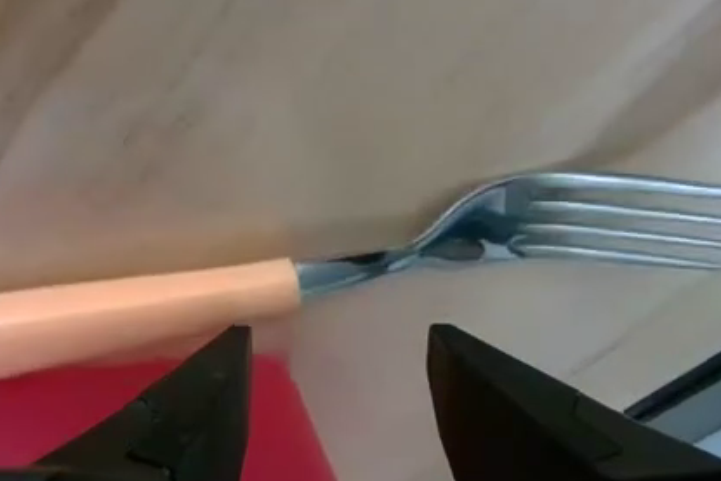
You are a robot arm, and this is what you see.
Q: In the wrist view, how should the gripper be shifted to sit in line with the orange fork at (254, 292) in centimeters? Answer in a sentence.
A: Go 1.8 centimeters to the left and 0.8 centimeters up.
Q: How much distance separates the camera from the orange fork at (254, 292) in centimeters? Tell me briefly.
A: 11.6 centimeters.
